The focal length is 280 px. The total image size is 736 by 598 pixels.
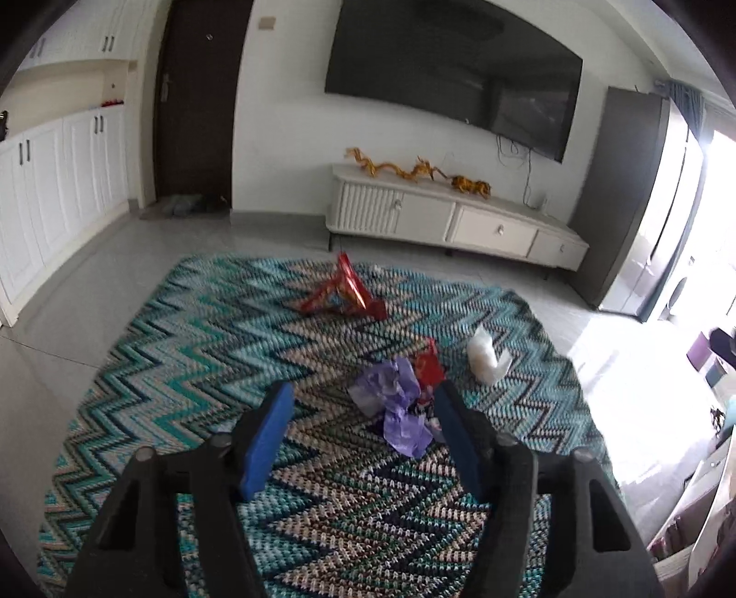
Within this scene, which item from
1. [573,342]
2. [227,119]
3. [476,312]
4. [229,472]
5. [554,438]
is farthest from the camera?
[227,119]

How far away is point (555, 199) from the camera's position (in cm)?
164.2

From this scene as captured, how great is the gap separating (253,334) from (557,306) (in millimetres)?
1791

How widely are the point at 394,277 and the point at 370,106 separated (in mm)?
1297

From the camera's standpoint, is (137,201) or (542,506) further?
(137,201)

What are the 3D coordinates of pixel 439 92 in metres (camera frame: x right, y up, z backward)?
(0.408, 1.166, -1.150)

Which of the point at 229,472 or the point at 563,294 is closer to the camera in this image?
the point at 229,472

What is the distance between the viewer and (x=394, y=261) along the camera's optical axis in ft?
4.795

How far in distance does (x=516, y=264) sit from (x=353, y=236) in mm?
1169

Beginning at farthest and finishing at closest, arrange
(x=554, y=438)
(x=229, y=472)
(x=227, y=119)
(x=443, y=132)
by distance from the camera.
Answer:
(x=227, y=119), (x=443, y=132), (x=554, y=438), (x=229, y=472)

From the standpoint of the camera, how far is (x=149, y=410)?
19.1cm

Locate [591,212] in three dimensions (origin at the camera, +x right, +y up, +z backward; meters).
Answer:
(1.715, 0.729, -1.521)

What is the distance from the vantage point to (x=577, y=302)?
5.234 ft

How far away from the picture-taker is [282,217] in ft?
5.140

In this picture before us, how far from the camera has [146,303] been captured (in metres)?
0.294

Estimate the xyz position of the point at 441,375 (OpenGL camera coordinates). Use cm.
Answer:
(7.0, -6.0, -24.5)

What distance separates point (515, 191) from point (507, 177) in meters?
0.124

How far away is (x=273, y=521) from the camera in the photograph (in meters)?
0.152

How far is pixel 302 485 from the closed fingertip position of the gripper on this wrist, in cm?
11.8

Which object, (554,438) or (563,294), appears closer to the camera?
(554,438)

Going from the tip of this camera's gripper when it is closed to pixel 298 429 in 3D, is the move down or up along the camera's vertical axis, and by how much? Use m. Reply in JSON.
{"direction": "down", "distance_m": 0.065}

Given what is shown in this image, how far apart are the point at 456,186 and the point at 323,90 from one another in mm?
910

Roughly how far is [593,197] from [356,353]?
2289mm

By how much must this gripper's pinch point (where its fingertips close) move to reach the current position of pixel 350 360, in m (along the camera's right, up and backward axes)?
(-0.014, -0.018, -0.156)

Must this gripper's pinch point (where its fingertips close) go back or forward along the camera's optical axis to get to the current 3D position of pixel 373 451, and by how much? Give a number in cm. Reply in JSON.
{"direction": "forward", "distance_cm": 8.2}

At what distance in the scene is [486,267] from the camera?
165.9cm

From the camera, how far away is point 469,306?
15.66 inches
